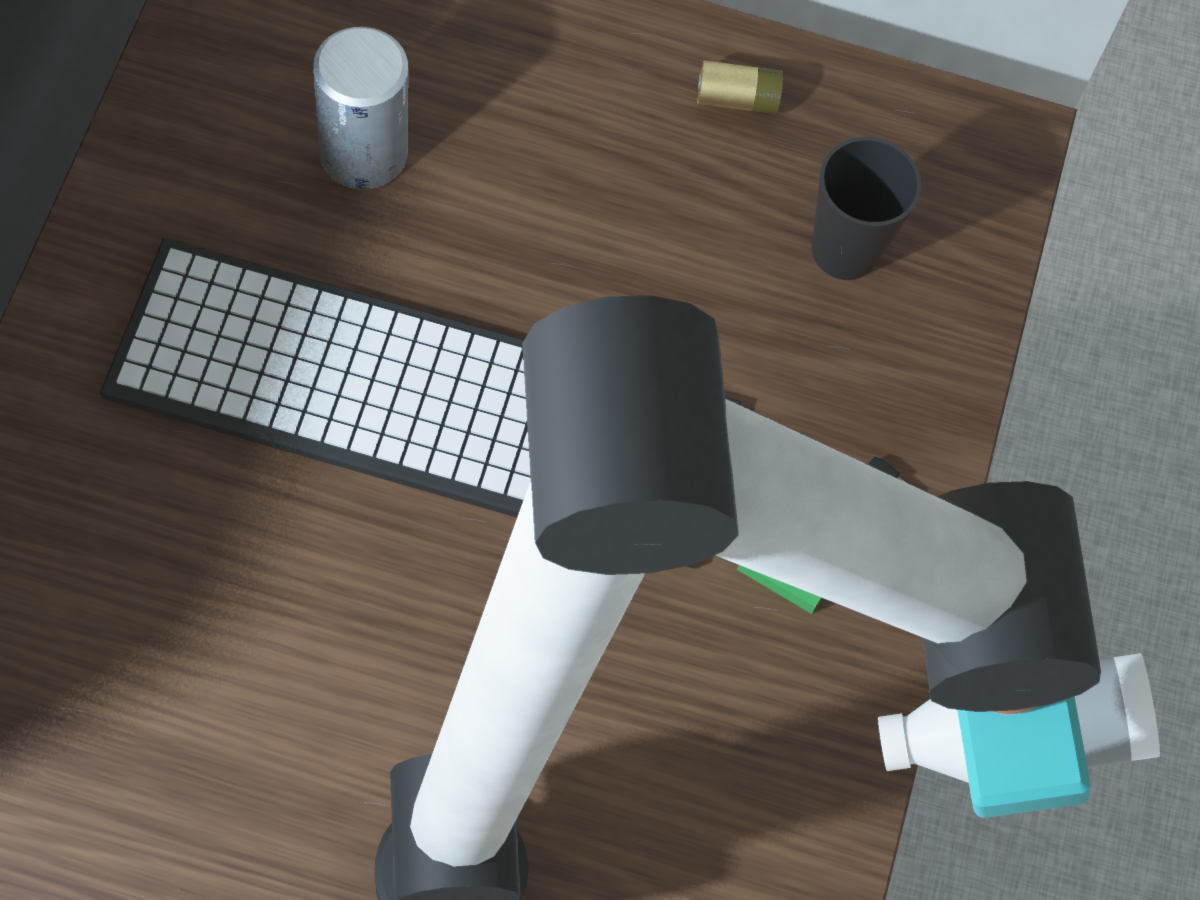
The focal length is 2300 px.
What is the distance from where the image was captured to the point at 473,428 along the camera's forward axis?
1.617m

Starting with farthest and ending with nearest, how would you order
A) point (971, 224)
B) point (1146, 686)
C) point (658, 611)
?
point (971, 224)
point (658, 611)
point (1146, 686)

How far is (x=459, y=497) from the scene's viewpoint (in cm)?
160.4

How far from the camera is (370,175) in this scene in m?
1.684

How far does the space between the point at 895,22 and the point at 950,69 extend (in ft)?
0.226

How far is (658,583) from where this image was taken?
5.249 ft

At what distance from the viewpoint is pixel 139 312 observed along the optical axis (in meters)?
1.636

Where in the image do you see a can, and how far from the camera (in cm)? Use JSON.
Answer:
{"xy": [361, 107], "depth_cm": 159.8}

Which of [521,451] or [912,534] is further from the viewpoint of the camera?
[521,451]

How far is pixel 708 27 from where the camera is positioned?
5.864ft

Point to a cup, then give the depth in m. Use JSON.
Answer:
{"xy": [863, 194], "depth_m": 1.692}

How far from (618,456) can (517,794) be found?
0.446 meters

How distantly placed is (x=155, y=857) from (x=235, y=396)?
32.6cm

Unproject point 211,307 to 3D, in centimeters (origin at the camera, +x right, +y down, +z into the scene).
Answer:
(-27.7, -10.2, 164.2)

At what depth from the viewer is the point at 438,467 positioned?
160.3 centimetres

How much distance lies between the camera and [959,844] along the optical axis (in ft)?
8.092

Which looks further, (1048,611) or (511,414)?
(511,414)

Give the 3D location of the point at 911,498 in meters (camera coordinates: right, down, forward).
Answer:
(0.127, 0.020, 0.940)

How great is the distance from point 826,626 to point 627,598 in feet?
2.155
